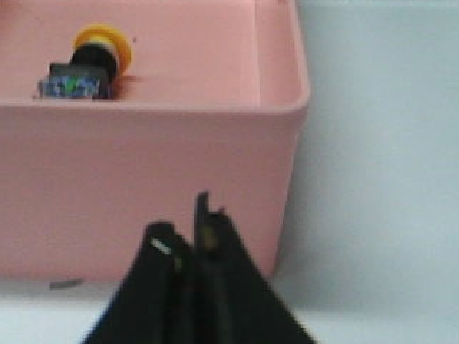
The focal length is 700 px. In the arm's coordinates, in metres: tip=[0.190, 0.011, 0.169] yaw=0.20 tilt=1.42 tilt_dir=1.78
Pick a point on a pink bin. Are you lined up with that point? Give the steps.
Pink bin: at (33, 171)
Going straight down, the gripper lands: below the picture
Error right in the picture ≈ -0.066 m
Error up in the picture ≈ 0.145 m
Picture right, in the arm's axes = (cos(yaw), sin(yaw)) = (cos(0.20), sin(0.20)) = (0.980, 0.199)
Picture up, in the arm's axes = (-sin(yaw), cos(yaw)) = (-0.199, 0.980)
Move = error right * picture right + error up * picture up = -0.066 * (0.980, 0.199) + 0.145 * (-0.199, 0.980) = (-0.094, 0.129) m
Target = tip + move = (0.190, 0.011) + (-0.094, 0.129) = (0.096, 0.140) m
Length of the move = sqrt((-0.094)^2 + 0.129^2) = 0.160 m
Lined up (within 0.02 m)? 0.160 >= 0.02, so no
